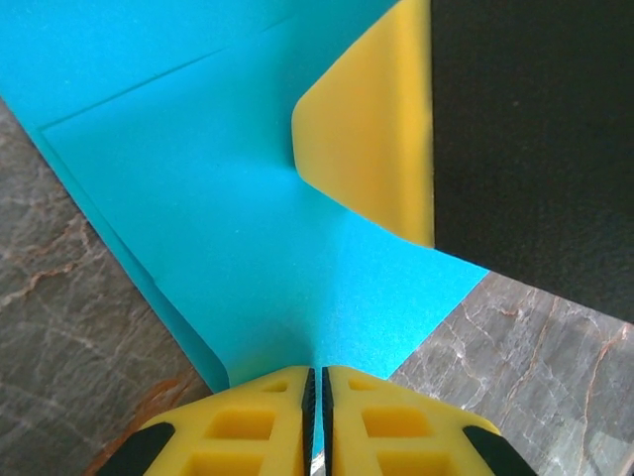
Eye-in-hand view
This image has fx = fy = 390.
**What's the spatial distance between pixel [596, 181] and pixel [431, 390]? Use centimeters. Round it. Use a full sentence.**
Taking depth into account, pixel [596, 181] and pixel [431, 390] are 9 centimeters apart.

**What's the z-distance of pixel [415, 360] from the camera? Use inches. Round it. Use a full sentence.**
The distance from the camera to pixel [415, 360] is 5 inches.

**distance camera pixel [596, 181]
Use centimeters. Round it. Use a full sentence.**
Pixel [596, 181] appears at a camera distance of 5 centimeters.

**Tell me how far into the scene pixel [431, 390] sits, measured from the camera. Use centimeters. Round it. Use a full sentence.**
The distance between the lens and pixel [431, 390] is 12 centimeters.

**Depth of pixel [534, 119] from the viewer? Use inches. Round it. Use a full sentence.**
Relative to the camera, pixel [534, 119] sits at a depth of 2 inches.

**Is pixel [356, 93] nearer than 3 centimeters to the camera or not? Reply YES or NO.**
NO

